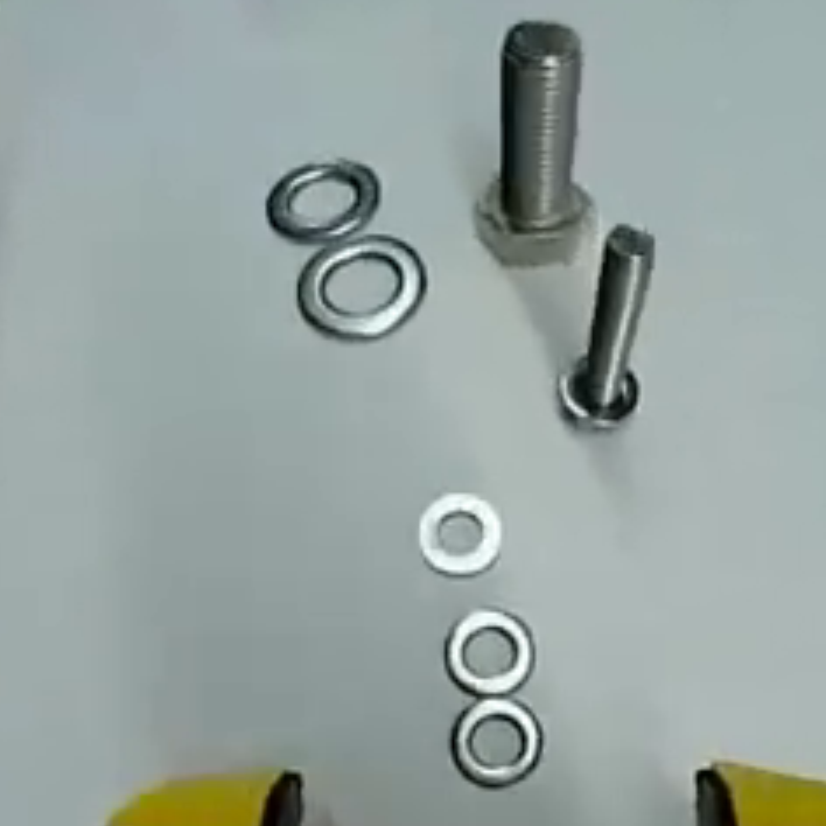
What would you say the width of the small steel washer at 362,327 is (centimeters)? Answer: Probably around 3.6 centimeters.
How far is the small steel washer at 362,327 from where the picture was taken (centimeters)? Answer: Maybe 19.5 centimeters.
